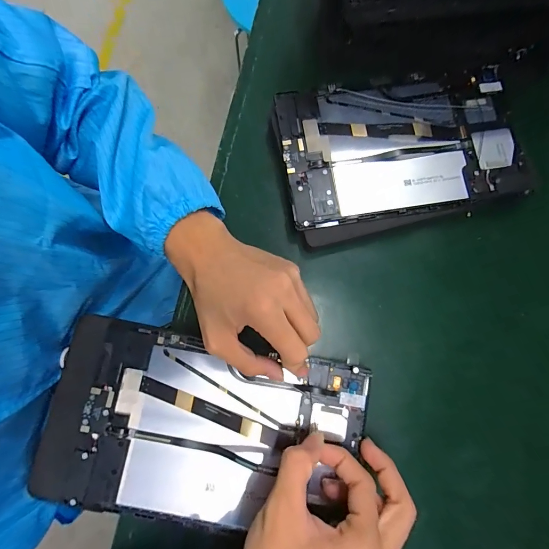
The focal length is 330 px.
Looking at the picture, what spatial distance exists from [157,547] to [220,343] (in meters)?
0.185

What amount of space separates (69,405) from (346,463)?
23.7cm

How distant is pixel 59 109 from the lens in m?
0.282

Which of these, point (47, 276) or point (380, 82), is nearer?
point (47, 276)

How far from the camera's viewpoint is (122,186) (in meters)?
0.294

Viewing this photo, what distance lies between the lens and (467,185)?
1.076 feet

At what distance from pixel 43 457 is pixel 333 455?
241 millimetres

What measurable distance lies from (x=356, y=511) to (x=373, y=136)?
1.084 feet

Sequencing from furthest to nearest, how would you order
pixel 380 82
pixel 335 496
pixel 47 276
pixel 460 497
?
pixel 380 82 > pixel 460 497 > pixel 335 496 > pixel 47 276

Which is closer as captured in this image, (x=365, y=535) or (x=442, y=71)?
(x=365, y=535)

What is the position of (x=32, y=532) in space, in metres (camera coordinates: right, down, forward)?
(-0.192, 0.204, 0.260)

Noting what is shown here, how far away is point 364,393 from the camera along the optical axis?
293 millimetres

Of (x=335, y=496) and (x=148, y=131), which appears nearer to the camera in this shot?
(x=335, y=496)

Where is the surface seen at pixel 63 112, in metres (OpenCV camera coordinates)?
(-0.184, -0.142, 0.287)

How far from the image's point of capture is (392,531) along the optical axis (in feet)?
0.774

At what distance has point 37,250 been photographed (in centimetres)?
21.6

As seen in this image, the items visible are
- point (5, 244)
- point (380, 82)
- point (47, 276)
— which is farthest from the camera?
point (380, 82)

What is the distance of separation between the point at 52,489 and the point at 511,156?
52.1cm

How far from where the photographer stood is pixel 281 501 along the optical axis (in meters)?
0.227

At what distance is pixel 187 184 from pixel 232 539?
30.4 centimetres

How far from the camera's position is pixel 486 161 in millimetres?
332

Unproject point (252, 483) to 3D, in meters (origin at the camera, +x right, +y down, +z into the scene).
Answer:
(-0.019, 0.180, 0.284)

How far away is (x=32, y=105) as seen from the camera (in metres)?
0.243
